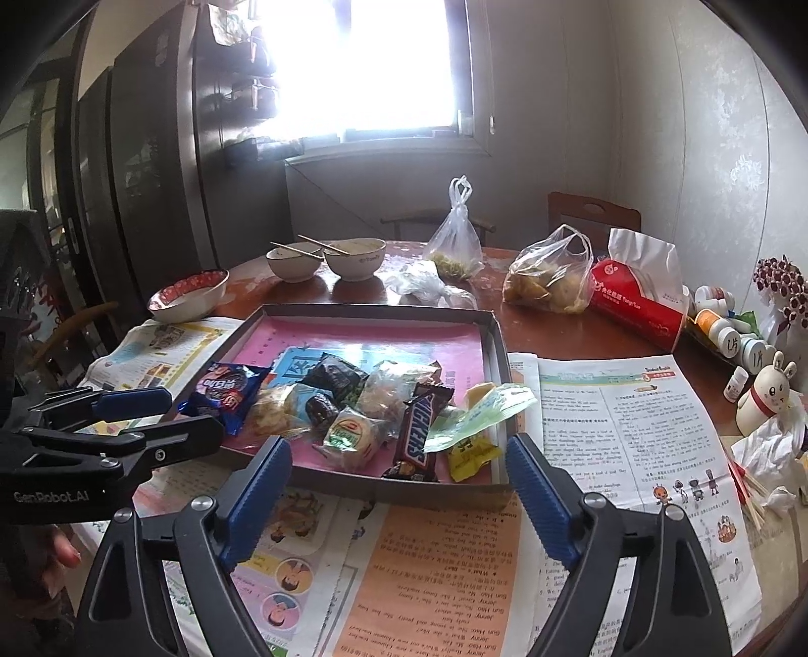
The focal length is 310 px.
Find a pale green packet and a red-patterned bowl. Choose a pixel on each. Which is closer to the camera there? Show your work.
Pale green packet: pixel (506, 400), depth ≈ 19.2 cm
Red-patterned bowl: pixel (203, 295), depth ≈ 42.6 cm
Depths: 19.2 < 42.6
Closer: pale green packet
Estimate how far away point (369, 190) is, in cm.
123.6
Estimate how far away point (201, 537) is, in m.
0.056
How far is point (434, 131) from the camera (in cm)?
108.0
